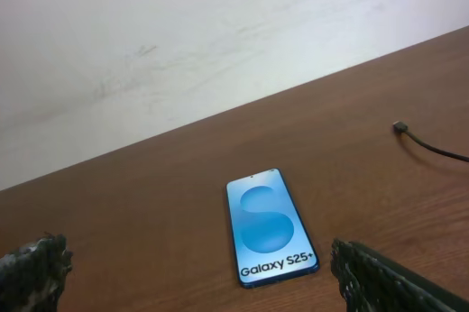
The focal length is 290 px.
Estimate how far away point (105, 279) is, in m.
0.34
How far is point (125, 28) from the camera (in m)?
0.54
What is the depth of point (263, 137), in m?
0.49
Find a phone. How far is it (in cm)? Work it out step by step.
Position in the image: (275, 254)
Endpoints: (232, 237), (300, 218)
Apparent size = sqrt((300 - 232)**2 + (237 - 218)**2) = 71 px
Actual size ~ 7.6 cm
Depth = focal length * actual size / apparent size = 290 * 7.6 / 71 = 31.0 cm
